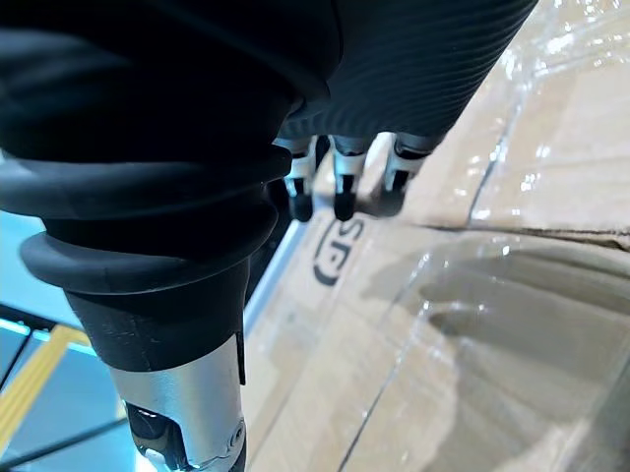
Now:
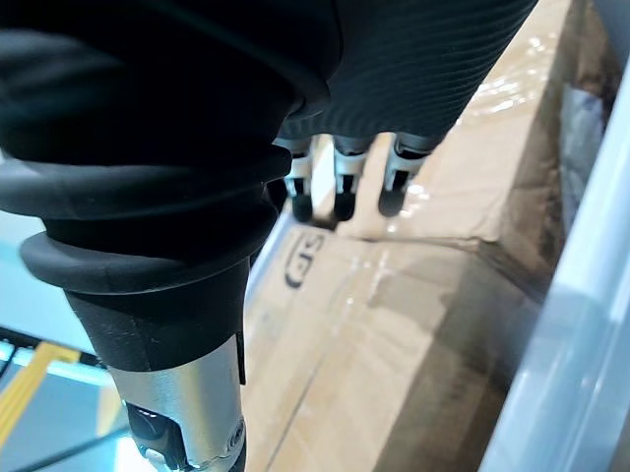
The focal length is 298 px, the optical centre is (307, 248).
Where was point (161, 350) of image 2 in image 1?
on the gripper
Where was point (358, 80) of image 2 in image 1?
on the gripper
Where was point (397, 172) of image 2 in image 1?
on the gripper
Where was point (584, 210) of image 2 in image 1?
out of view
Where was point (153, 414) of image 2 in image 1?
on the gripper
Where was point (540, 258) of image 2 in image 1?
out of view
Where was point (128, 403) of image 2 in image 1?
on the gripper
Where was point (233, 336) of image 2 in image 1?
on the gripper
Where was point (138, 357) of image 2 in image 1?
on the gripper
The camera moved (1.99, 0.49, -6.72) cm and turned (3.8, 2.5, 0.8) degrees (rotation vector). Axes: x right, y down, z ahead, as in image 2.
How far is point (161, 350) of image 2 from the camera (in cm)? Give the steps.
In image 1: it moves with the camera, so can't triangulate
Depth by eye ≈ 6.2 cm
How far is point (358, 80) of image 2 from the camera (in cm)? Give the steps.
In image 1: it moves with the camera, so can't triangulate
Depth by eye ≈ 7.6 cm
